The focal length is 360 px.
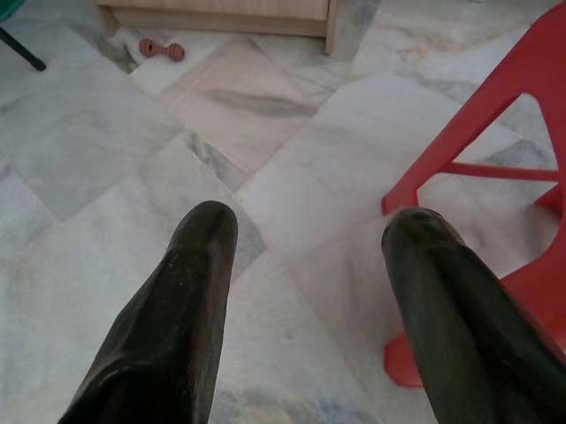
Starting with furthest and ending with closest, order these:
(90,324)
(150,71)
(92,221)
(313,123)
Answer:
(150,71), (313,123), (92,221), (90,324)

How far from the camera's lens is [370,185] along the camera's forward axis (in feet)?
2.340

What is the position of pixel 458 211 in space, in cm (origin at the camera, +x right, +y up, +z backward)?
(33.4, 0.5, -68.6)

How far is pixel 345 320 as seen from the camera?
59.9cm

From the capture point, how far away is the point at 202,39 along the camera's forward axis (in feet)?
2.932

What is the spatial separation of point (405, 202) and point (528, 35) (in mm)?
292

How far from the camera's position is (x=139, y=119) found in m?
0.800

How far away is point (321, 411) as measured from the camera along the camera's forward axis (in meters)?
0.543

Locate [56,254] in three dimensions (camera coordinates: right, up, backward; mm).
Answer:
(-422, -75, -661)

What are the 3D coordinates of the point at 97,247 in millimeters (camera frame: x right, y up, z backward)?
(-347, -62, -665)

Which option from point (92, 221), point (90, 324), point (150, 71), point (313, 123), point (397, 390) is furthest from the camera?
point (150, 71)

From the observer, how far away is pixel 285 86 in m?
0.828

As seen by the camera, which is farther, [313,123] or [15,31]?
[15,31]

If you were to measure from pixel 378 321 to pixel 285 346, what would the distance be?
161 millimetres

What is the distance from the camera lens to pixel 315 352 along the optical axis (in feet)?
1.897

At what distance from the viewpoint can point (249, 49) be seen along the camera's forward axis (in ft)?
2.873

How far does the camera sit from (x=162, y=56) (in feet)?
2.860

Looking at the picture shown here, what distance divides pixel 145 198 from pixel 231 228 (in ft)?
2.170

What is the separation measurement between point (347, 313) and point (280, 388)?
159 mm

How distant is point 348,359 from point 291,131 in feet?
1.531

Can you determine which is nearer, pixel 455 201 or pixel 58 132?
pixel 455 201

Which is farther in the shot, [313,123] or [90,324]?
[313,123]

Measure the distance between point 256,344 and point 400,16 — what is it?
878 mm
